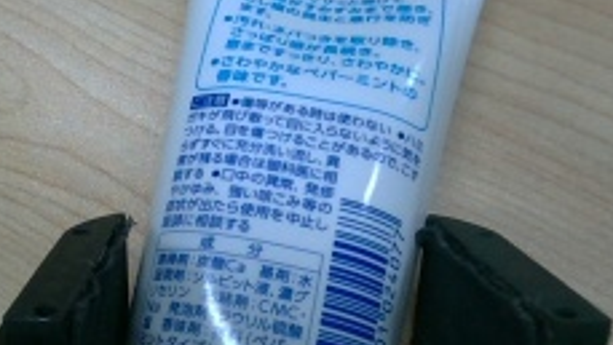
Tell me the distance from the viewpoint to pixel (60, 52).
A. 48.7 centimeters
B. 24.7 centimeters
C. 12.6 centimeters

C. 12.6 centimeters

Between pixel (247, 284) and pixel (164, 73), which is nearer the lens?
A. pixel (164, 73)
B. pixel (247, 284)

B. pixel (247, 284)

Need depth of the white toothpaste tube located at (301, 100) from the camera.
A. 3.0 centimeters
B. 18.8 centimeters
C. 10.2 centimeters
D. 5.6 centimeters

C. 10.2 centimeters

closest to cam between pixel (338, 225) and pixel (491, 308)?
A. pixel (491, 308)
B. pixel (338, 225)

A. pixel (491, 308)

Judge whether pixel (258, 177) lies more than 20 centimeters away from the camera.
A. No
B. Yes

A. No

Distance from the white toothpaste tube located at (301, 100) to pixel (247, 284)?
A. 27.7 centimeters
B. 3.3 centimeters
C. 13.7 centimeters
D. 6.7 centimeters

B. 3.3 centimeters

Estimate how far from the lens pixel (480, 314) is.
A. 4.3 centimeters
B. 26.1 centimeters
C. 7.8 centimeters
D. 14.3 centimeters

C. 7.8 centimeters

